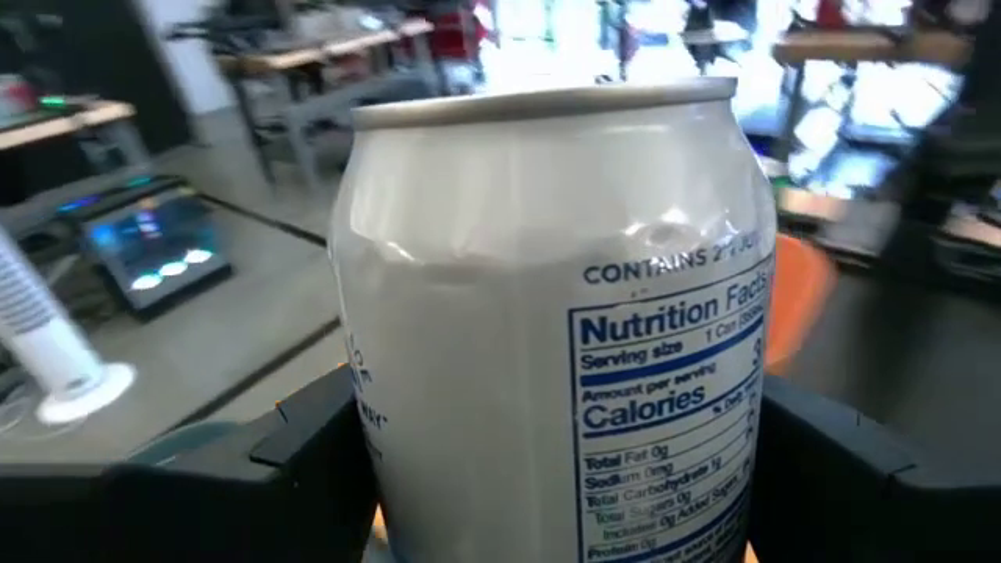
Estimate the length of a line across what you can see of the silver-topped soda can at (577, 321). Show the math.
Actual size ~ 5.7 cm
Opposite edges: (346, 325), (765, 318)
Size in the image = sqrt((765 - 346)**2 + (325 - 318)**2) = 419 px
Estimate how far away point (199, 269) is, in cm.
234.3
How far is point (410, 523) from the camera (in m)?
0.07
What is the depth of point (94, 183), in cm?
228.1
